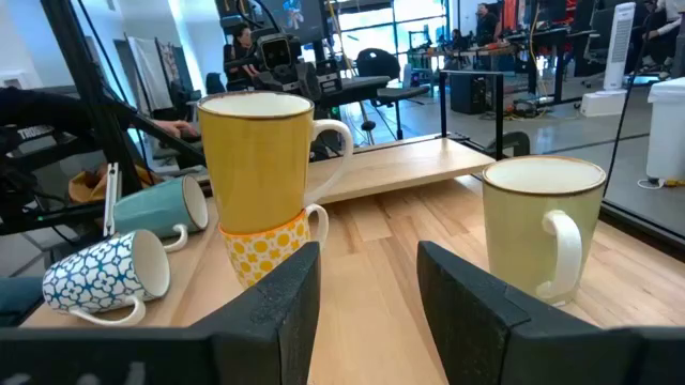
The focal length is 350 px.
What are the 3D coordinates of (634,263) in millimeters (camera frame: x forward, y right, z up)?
(352, 301, -71)

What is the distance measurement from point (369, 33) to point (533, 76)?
7.000ft

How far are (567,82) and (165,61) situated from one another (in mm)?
5069

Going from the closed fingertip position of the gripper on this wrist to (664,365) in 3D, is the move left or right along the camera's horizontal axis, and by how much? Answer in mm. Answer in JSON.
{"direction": "right", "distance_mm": 23}

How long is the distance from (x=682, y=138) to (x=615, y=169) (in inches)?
18.52

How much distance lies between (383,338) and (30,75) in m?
3.714

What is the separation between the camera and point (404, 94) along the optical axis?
8.560 feet

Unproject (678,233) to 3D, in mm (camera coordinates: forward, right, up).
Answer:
(355, 349, -41)

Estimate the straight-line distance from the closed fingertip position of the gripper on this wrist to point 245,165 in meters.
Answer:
0.185

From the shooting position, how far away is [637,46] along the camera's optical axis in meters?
3.458

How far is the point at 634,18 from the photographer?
3.357 metres

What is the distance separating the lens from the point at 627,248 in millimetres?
375

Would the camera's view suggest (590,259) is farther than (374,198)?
No

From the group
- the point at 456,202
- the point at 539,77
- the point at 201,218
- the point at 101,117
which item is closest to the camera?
the point at 456,202

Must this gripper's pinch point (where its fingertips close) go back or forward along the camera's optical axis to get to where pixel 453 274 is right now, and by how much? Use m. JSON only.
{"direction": "back", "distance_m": 0.029}

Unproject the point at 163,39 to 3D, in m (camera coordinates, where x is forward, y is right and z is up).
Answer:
(4.298, -2.201, 1.935)

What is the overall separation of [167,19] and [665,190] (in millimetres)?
5097

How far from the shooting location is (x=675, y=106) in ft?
6.826

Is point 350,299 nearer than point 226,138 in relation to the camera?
No

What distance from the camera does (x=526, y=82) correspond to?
463.5cm

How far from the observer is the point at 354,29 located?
14.708 feet

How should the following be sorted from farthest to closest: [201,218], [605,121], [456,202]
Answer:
[605,121] > [201,218] > [456,202]

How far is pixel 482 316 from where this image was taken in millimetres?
67

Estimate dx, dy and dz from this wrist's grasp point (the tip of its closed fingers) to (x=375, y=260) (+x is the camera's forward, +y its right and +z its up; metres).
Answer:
(0.318, 0.033, -0.063)

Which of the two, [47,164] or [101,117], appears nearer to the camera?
[101,117]

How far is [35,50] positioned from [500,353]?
391.6 centimetres

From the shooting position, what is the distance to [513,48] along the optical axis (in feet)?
13.909
